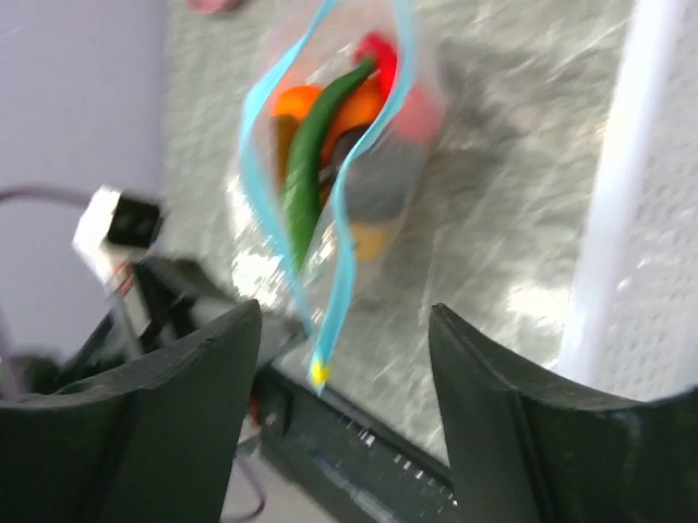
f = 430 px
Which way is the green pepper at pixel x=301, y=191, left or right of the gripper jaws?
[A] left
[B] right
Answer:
A
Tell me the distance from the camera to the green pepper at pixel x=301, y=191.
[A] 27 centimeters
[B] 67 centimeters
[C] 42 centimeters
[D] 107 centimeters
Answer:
A
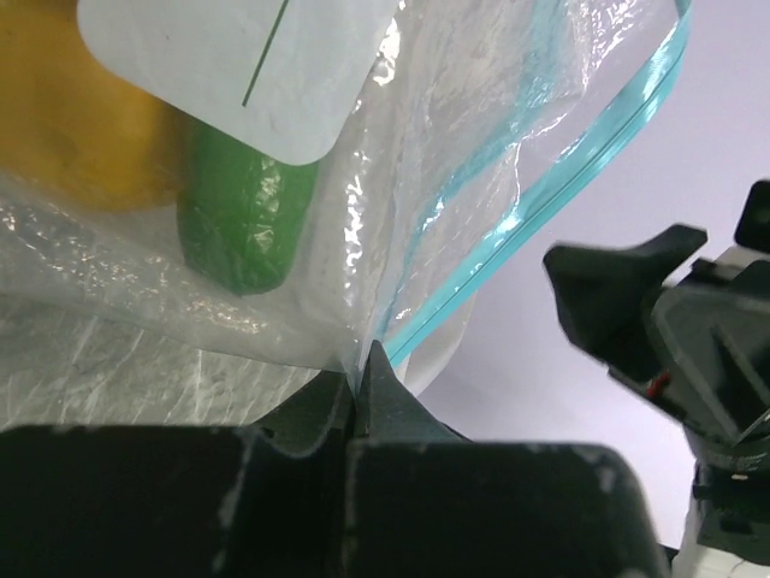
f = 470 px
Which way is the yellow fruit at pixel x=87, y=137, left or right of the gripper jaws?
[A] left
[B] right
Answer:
A
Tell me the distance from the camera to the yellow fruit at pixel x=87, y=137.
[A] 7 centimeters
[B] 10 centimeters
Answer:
B
